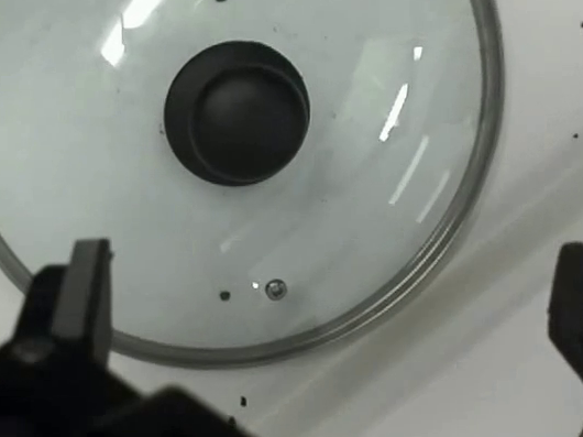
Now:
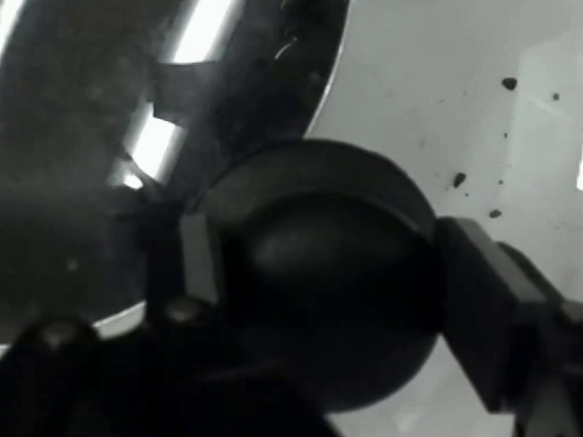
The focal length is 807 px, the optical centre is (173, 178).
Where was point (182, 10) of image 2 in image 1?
out of view
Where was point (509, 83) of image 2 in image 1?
out of view
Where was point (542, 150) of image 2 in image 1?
out of view
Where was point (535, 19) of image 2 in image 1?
out of view
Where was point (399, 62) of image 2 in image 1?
out of view
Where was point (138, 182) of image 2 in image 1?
out of view
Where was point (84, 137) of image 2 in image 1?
out of view
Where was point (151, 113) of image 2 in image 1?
out of view
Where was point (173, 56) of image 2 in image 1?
out of view
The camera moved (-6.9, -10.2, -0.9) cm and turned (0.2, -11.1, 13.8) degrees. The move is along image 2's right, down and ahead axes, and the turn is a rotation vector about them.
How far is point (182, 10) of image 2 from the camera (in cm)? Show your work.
Match in image 1: out of view, so can't triangulate
Depth ≈ 20.9 cm
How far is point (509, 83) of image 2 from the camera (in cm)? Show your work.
Match in image 1: out of view, so can't triangulate
Depth ≈ 34.1 cm
